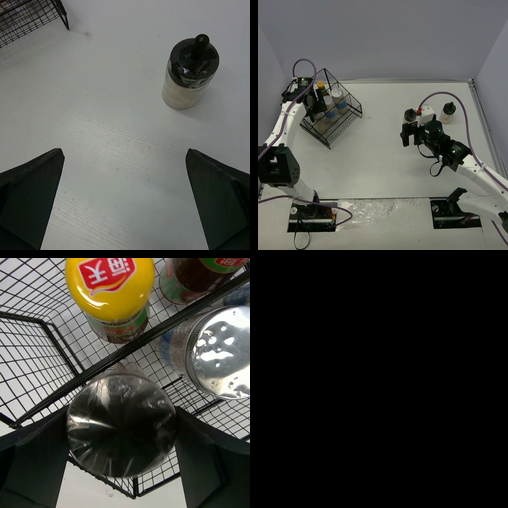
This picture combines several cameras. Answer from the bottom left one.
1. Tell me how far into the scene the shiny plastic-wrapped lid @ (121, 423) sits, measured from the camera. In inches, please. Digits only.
4.4
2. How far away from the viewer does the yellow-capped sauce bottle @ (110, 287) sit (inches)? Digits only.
2.9
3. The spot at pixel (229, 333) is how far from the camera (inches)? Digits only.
4.4
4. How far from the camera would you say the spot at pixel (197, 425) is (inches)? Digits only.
3.9
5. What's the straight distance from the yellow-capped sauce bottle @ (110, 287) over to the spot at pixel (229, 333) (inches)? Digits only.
3.0
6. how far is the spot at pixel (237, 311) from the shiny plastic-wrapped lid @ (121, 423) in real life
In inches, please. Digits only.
3.5
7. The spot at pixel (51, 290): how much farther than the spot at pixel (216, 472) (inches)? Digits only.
8.3
